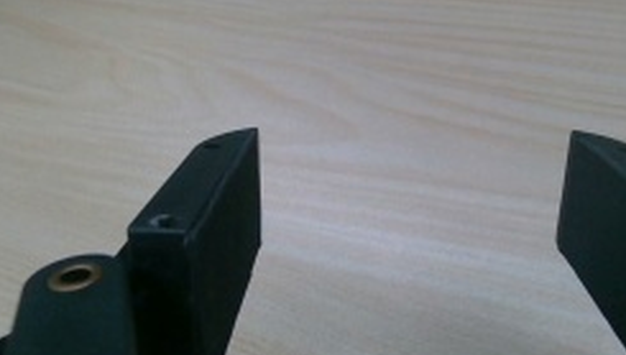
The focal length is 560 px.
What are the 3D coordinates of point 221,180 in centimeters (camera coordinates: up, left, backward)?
(0.0, 1.3, -8.2)

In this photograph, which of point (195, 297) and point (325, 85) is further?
point (325, 85)

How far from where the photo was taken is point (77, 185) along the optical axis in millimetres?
199

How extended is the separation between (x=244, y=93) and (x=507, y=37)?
10.2cm

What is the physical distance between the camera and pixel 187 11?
25.3 centimetres

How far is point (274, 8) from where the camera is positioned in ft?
0.793

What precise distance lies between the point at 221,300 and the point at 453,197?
0.333 feet

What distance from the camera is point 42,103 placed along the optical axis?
0.759 ft

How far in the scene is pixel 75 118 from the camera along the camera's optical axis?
22.1 cm

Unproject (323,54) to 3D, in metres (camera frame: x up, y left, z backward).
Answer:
(0.049, -0.004, -0.217)

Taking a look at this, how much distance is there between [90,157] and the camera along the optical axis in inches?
8.11

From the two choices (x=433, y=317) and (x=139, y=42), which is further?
(x=139, y=42)

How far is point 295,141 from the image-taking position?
0.627ft

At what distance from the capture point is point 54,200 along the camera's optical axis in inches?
7.74

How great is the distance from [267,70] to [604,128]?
12.4 cm

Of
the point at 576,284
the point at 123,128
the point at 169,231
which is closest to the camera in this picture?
the point at 169,231

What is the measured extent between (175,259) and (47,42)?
230 mm

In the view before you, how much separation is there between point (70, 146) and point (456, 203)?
0.141m

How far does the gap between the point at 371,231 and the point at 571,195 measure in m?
0.075

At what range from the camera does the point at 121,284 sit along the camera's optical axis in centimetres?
6.6

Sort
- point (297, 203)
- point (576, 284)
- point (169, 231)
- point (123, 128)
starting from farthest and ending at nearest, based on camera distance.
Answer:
point (123, 128)
point (297, 203)
point (576, 284)
point (169, 231)

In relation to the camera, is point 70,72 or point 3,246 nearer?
point 3,246

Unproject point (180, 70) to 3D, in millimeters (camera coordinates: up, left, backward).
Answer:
(44, 54, -228)
